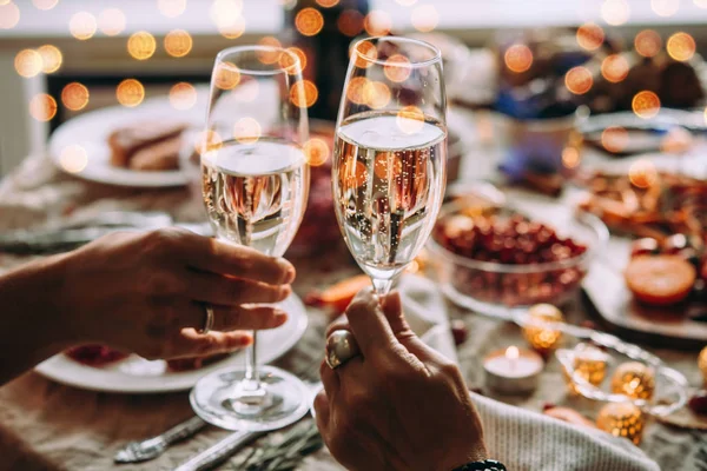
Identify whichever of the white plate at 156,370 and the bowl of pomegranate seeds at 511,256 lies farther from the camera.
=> The bowl of pomegranate seeds
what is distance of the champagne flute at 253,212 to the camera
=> ~799mm
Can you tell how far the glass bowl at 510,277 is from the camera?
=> ~1009mm
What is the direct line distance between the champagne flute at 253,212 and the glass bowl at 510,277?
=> ~285mm
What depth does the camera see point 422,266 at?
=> ~1072mm
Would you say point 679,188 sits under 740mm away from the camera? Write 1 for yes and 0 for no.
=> 0
